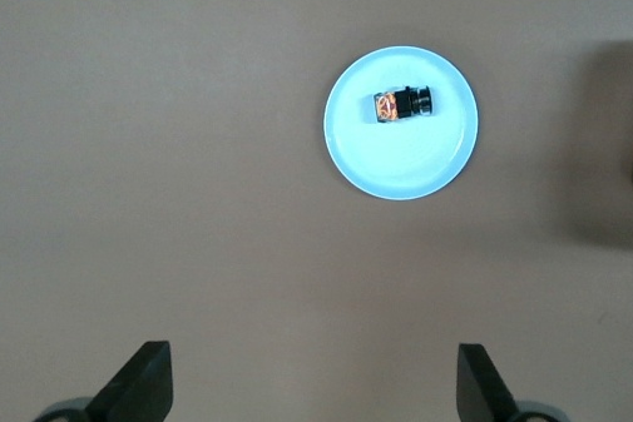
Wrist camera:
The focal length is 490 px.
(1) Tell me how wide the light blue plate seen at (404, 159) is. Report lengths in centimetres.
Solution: Approximately 18.6 cm.
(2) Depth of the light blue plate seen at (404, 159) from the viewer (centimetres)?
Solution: The depth is 61.0 cm.
